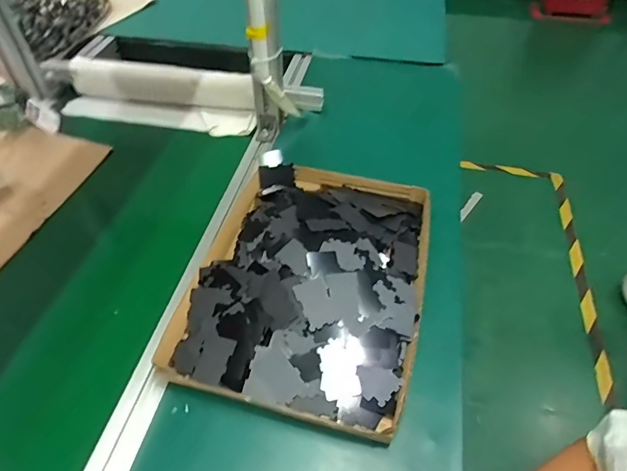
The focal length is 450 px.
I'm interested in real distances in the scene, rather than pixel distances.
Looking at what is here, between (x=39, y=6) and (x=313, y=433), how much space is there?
3.544ft

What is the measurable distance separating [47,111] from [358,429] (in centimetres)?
71.8

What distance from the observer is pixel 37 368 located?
0.88m

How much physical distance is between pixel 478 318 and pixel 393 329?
1.02 metres

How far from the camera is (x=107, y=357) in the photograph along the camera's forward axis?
3.112 feet

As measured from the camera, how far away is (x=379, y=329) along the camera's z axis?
47.1 cm

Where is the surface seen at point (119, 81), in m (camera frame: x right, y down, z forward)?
(-0.358, -0.283, 0.823)

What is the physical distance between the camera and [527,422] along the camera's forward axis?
121.9cm

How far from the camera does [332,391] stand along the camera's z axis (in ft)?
1.46

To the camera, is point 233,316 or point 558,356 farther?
point 558,356

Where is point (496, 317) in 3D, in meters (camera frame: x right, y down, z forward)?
(0.569, 0.254, 1.390)

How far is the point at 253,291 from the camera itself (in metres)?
0.50

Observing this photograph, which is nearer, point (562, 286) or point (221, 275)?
point (221, 275)

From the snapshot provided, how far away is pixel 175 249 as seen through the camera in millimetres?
970

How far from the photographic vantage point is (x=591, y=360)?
134.3 centimetres

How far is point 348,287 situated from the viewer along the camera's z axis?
49.0 cm

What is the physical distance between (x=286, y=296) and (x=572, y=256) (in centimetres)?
140.6

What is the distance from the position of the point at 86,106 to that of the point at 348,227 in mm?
583

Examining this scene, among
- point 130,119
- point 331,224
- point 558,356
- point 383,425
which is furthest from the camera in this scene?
point 558,356

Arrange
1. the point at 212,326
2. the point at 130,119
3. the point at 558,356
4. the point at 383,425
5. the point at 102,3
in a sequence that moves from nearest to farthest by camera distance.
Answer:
the point at 383,425
the point at 212,326
the point at 130,119
the point at 102,3
the point at 558,356

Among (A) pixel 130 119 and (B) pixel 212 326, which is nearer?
(B) pixel 212 326

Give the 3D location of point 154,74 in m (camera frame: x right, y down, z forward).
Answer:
(-0.292, -0.295, 0.821)

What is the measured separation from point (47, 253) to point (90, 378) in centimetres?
27.1
